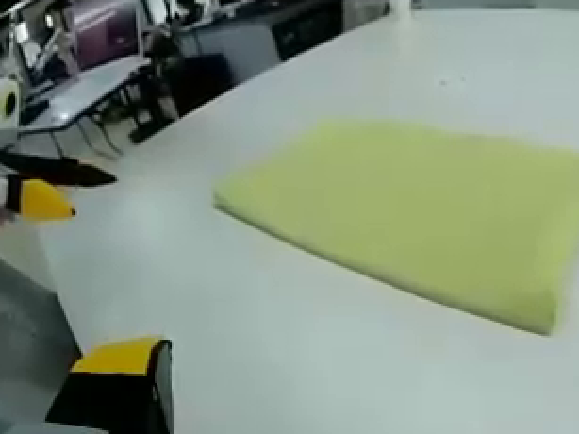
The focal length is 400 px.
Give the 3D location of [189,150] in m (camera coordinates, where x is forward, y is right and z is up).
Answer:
(0.639, -0.167, 0.104)

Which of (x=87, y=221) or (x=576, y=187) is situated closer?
(x=576, y=187)

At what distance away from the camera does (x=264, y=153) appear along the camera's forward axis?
0.54 m

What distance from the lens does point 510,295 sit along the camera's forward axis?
23.3cm

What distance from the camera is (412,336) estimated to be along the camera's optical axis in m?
0.25

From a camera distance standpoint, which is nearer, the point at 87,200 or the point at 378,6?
the point at 87,200

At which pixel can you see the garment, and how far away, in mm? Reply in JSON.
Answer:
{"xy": [427, 206], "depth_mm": 336}

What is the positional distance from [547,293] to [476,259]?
0.204ft

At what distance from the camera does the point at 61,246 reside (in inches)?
20.55

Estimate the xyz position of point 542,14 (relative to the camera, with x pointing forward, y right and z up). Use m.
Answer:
(0.779, 0.630, 0.520)

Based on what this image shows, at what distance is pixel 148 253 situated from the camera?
43.1cm

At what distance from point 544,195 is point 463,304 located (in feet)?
0.44

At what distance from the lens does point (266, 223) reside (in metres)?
0.40

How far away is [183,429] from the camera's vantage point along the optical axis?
0.803ft

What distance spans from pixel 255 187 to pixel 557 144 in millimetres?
338

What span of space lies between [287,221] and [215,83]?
2.60 meters

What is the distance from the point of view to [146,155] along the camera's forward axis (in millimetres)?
693

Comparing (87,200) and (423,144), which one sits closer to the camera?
(423,144)
